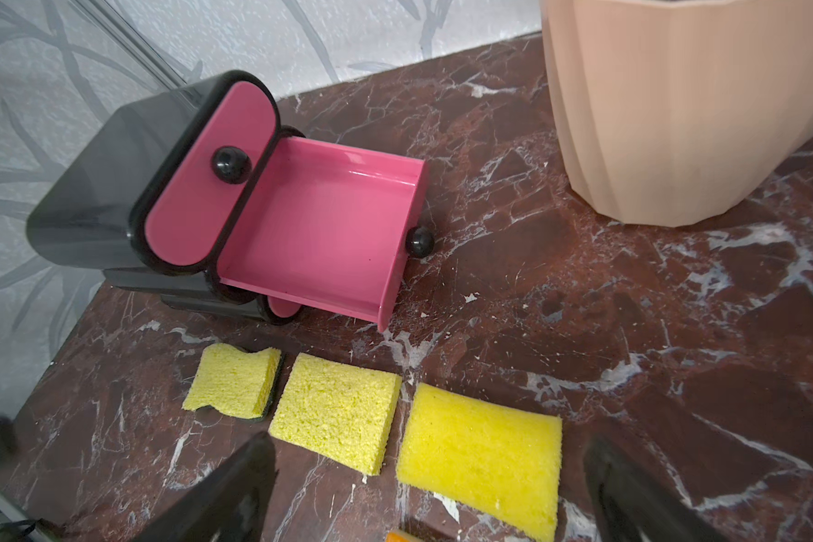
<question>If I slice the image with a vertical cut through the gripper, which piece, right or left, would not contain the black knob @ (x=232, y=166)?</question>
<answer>right</answer>
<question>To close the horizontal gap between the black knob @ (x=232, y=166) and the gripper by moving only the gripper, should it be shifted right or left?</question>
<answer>left</answer>
